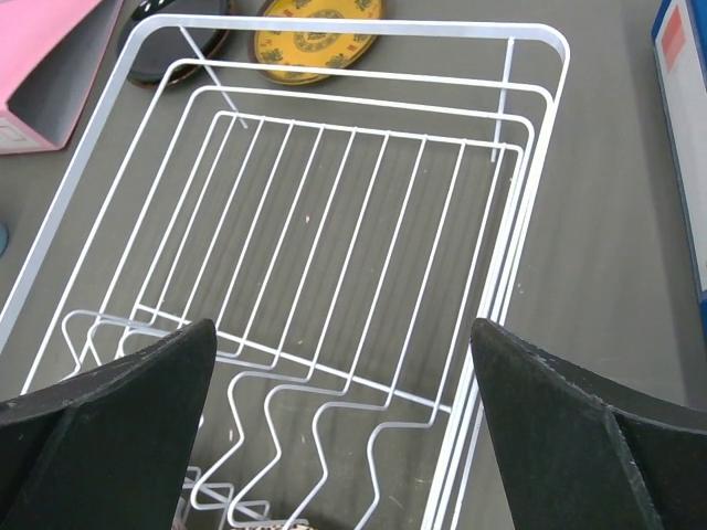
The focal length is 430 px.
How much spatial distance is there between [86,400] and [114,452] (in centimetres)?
1.4

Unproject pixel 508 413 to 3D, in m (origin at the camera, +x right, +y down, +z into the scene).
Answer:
(0.041, 0.039, 0.114)

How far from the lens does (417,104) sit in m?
0.38

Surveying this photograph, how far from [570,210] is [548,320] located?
83 millimetres

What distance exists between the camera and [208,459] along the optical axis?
33.6 centimetres

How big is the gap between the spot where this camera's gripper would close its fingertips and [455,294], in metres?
0.18

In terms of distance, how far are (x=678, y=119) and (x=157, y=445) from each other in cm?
34.3

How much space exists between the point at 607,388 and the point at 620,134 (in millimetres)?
296

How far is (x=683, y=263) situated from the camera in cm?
27.6

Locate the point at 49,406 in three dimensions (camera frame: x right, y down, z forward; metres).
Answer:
(-0.053, 0.024, 0.074)

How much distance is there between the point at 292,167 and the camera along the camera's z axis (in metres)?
0.40

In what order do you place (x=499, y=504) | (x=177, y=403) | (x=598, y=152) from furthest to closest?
(x=598, y=152) → (x=499, y=504) → (x=177, y=403)

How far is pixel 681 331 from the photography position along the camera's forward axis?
264 millimetres

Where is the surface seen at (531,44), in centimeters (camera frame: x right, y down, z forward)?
(15.1, -19.0, 36.3)

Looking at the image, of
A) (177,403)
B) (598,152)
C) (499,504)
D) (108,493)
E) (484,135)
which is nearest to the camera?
(108,493)

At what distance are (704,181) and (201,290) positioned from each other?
376 millimetres

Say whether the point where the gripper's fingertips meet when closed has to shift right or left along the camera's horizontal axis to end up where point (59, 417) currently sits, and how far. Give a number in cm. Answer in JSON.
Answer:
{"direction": "left", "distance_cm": 4.4}

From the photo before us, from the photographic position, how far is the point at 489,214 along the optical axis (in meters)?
0.33

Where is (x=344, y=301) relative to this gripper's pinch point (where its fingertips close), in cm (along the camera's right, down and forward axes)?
(-0.4, 0.6, 19.4)

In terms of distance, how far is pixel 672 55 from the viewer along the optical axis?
28.5 centimetres

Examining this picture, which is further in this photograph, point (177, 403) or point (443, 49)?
point (443, 49)

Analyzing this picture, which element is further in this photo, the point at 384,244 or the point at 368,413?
the point at 384,244

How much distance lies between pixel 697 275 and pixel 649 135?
111 mm

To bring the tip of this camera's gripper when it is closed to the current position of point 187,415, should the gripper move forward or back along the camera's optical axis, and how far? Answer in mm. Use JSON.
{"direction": "back", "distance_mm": 27}

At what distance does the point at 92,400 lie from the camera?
0.08 metres

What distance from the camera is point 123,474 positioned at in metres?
0.09

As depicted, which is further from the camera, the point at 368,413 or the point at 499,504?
the point at 368,413
